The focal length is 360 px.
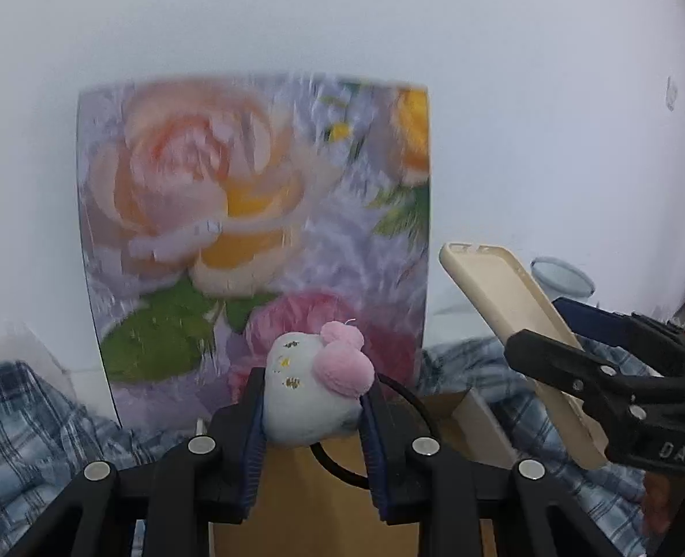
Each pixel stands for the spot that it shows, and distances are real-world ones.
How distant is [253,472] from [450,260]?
15.1cm

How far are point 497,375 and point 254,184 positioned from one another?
0.956 ft

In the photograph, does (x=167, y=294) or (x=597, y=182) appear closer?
(x=167, y=294)

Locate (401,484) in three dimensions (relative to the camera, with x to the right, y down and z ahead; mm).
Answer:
(14, 46, 70)

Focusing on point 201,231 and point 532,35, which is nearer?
point 201,231

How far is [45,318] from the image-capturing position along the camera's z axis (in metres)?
0.272

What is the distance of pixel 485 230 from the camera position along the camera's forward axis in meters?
0.473

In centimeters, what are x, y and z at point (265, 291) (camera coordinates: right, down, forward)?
(-6.1, 1.0, 27.6)

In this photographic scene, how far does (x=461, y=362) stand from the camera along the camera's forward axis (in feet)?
1.249

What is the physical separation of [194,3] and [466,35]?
0.294 meters

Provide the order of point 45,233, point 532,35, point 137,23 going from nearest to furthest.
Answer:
point 137,23 < point 45,233 < point 532,35

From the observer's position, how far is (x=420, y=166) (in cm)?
29.9

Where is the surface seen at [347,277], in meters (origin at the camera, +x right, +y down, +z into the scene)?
(0.004, -0.001, 0.297)

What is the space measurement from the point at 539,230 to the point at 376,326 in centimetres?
38.4

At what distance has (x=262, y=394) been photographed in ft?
0.321

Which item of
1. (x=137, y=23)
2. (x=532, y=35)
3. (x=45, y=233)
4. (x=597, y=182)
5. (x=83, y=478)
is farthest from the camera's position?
(x=597, y=182)

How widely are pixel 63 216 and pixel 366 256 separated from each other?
0.906 ft

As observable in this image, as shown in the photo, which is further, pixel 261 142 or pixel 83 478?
pixel 261 142

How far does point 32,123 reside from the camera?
191 mm

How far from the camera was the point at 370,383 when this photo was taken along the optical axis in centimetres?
9.8

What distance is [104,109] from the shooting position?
0.200m

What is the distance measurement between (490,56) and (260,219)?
1.138 ft

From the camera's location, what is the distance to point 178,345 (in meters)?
0.260
